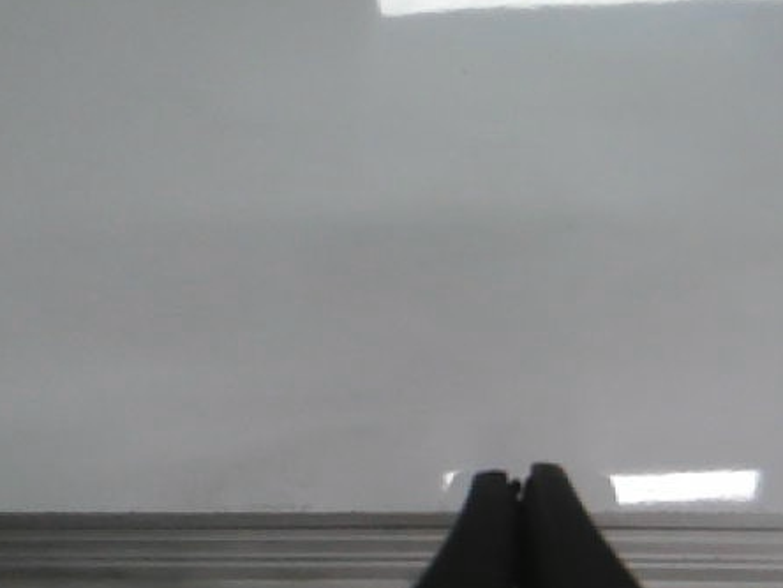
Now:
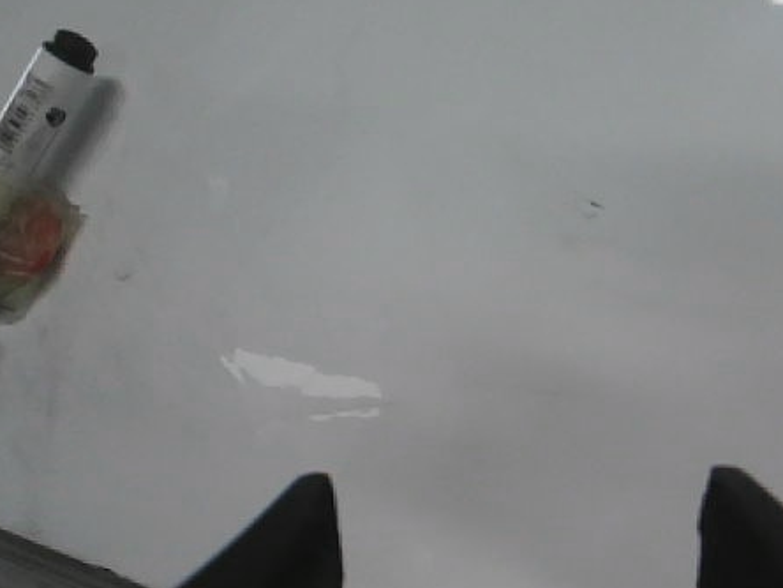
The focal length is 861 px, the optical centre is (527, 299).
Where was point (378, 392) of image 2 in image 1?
out of view
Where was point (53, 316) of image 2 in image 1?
out of view
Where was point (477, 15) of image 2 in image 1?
out of view
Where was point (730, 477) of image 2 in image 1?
on the gripper
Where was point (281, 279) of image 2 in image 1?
out of view
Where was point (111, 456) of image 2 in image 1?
out of view
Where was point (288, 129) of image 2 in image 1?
out of view
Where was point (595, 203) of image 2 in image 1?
out of view
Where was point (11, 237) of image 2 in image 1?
out of view
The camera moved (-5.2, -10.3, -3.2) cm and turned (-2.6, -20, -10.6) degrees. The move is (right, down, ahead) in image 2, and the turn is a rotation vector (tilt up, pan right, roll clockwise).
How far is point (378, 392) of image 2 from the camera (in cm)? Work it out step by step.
Same point in image 1: out of view, so can't triangulate
Depth by eye ~ 24.9 cm
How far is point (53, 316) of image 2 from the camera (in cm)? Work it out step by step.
Same point in image 1: out of view, so can't triangulate
Depth by eye ~ 29.0 cm
